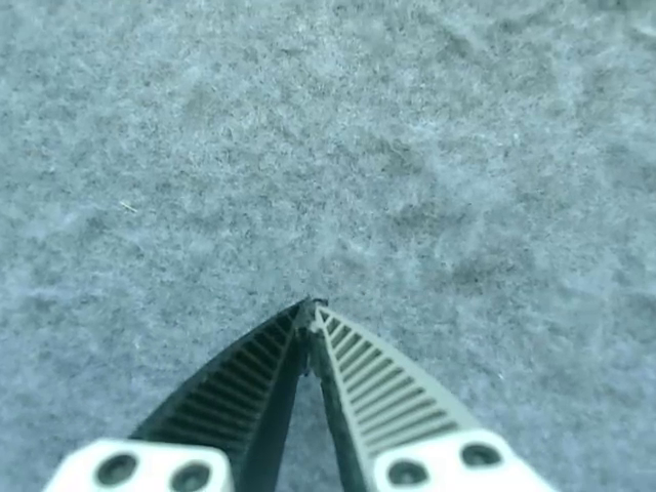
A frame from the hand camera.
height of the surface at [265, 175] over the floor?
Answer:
around 0 millimeters
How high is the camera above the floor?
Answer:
around 138 millimeters
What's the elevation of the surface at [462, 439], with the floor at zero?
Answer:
around 60 millimeters
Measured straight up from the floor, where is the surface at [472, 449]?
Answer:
around 61 millimeters
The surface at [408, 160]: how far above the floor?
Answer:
around 0 millimeters
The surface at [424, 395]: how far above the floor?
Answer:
around 46 millimeters
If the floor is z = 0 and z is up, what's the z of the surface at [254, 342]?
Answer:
around 26 millimeters
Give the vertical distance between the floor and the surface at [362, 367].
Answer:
around 36 millimeters
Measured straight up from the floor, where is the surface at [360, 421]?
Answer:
around 49 millimeters
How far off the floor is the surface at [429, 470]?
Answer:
around 65 millimeters
